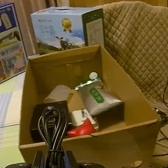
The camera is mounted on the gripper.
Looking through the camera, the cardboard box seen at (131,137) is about 27 cm away.
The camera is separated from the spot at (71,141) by 25 cm.
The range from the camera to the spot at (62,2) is 105 cm.
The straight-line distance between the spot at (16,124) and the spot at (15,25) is 37 cm.
